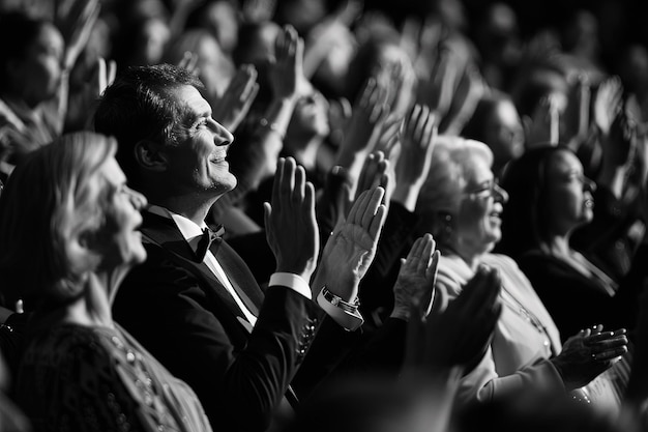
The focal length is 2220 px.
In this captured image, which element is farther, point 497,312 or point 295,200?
point 295,200

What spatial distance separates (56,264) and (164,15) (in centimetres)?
1032

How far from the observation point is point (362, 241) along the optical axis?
4976 millimetres

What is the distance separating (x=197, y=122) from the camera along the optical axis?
4.95 meters

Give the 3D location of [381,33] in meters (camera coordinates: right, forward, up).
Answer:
(0.37, 14.37, 1.18)

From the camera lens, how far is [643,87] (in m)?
15.5

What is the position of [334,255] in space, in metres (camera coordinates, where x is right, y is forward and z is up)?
(0.02, 5.04, -0.09)

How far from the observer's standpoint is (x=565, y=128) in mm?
10007

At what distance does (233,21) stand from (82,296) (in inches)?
375

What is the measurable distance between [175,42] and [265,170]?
3.33 metres

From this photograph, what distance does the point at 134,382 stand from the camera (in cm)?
363

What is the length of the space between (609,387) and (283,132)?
1584mm

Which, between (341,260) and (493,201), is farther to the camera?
(493,201)

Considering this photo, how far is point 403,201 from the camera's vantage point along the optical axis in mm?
6538

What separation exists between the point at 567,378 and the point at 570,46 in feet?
40.8

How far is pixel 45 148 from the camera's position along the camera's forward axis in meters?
3.83

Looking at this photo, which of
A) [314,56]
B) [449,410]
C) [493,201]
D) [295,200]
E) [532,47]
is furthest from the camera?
[532,47]

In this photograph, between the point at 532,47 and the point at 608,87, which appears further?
the point at 532,47

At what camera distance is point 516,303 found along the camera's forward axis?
659 centimetres

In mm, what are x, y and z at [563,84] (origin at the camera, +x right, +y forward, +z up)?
(1352, 12534, 742)

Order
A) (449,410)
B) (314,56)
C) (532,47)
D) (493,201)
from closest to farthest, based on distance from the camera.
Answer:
1. (449,410)
2. (493,201)
3. (314,56)
4. (532,47)

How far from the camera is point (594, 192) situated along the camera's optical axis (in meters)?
8.96

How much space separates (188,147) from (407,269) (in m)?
0.56
